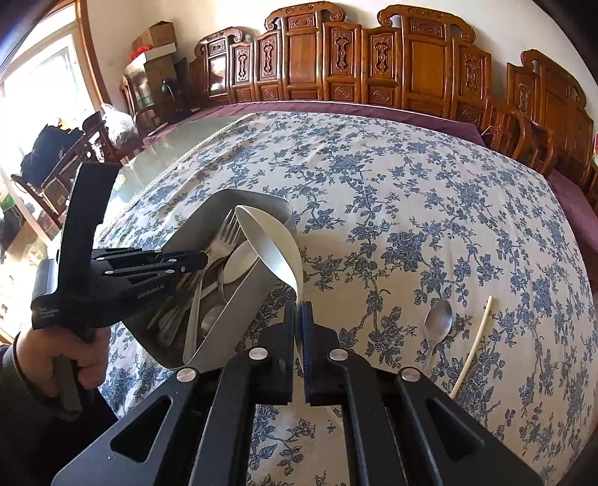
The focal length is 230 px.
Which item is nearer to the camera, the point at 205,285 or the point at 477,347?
the point at 477,347

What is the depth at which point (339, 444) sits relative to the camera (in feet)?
0.46

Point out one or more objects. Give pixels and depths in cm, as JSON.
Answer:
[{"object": "tray", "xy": [239, 306], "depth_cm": 19.2}, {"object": "metal spoon", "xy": [437, 320], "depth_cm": 19.2}, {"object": "blue floral tablecloth", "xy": [411, 209], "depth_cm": 29.9}, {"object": "white ladle", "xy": [273, 251], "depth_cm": 14.7}, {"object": "white chopstick", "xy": [474, 344], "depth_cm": 16.7}]

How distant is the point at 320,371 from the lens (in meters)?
0.07

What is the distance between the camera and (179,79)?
137.3 cm

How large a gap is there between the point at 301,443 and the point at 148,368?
0.18 metres

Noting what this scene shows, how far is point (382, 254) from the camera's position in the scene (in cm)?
25.7

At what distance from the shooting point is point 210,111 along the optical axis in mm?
1339

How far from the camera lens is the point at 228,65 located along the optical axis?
1213mm

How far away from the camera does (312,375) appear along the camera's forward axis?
7.1 centimetres

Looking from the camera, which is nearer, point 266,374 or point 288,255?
point 266,374

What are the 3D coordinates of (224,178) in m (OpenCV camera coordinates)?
(-0.143, -0.144, 0.416)

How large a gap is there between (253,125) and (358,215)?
0.47m

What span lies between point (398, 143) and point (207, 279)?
46.6cm

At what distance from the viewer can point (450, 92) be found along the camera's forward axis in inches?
29.58

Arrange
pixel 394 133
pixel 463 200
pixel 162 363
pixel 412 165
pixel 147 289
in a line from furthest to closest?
1. pixel 394 133
2. pixel 412 165
3. pixel 463 200
4. pixel 162 363
5. pixel 147 289

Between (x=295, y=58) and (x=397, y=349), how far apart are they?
1511mm

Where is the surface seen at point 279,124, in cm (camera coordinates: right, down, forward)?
(-4.9, -35.1, 56.1)
